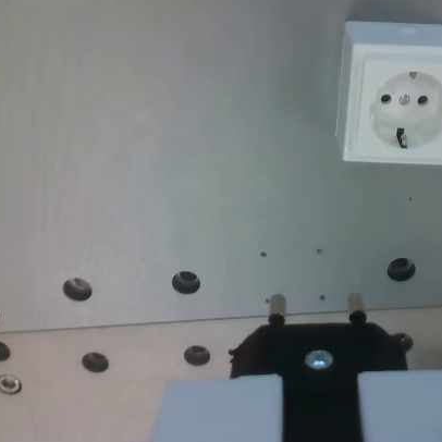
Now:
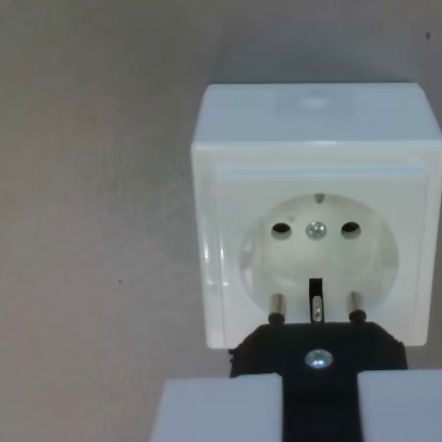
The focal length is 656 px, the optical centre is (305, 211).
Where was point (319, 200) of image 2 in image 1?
[413, 77]
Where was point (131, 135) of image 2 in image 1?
[298, 48]
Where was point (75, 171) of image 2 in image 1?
[264, 68]
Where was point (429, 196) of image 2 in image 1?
out of view
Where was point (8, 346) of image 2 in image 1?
[204, 174]
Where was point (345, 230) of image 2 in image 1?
[419, 101]
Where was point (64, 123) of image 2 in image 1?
[263, 39]
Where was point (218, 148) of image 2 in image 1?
[370, 46]
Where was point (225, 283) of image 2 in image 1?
[360, 120]
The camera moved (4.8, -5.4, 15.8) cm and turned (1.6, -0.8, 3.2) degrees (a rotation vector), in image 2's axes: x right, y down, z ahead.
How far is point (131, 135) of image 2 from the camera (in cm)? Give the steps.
Same point in image 1: (298, 48)
Lens distortion: small
With the camera's turn undone = (298, 48) rotated by (-1.6, 0.8, -3.2) degrees = (299, 68)
Parallax in x = 299 - 131 = 168 px
Pixels from centre = 299 - 305 = -6 px
Depth = (focal length * move right - pixels from centre * move ahead) / parallax = (656 * 4.8 - (-6) * 15.8) / 168 = (3148.8 - (-94.8)) / 168 = 3243.6 / 168 = 19.3 cm
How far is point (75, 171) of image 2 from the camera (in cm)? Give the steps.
Same point in image 1: (264, 68)
Lens distortion: small
With the camera's turn undone = (264, 68) rotated by (-1.6, 0.8, -3.2) degrees = (266, 89)
Parallax in x = 266 - 75 = 191 px
Pixels from centre = 266 - 305 = -39 px
Depth = (focal length * move right - pixels from centre * move ahead) / parallax = (656 * 4.8 - (-39) * 15.8) / 191 = (3148.8 - (-616.2)) / 191 = 3765 / 191 = 19.7 cm
